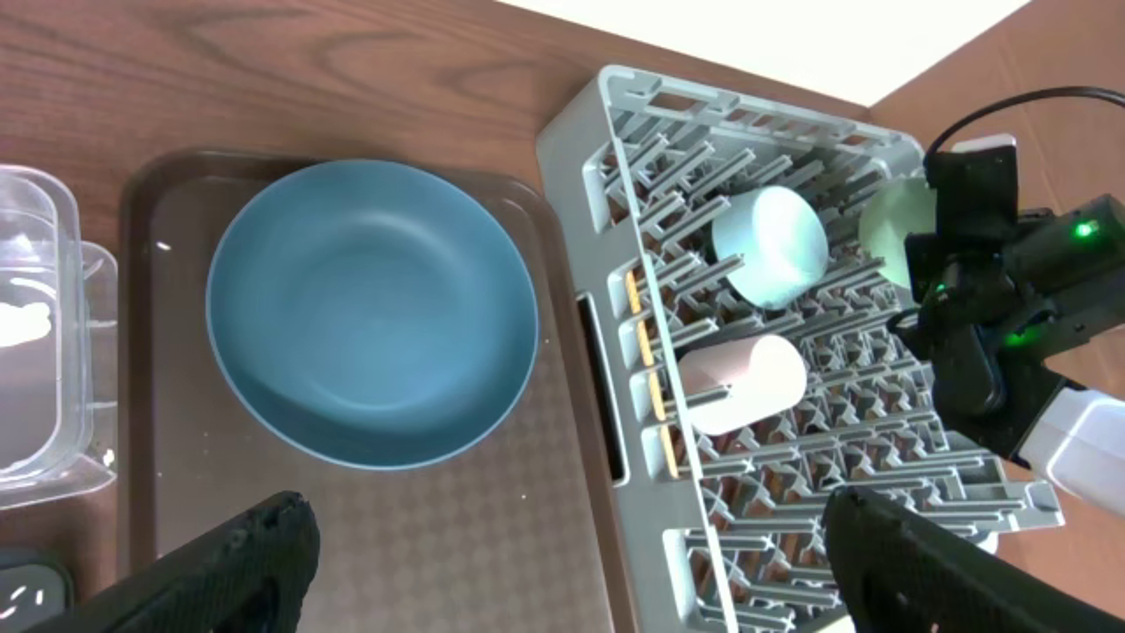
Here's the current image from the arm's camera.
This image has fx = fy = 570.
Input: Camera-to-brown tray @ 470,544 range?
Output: ~0.38 m
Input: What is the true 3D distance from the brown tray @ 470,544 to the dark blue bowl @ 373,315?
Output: ~0.17 m
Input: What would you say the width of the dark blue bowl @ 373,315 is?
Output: ~0.20 m
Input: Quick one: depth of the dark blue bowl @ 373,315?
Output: ~0.40 m
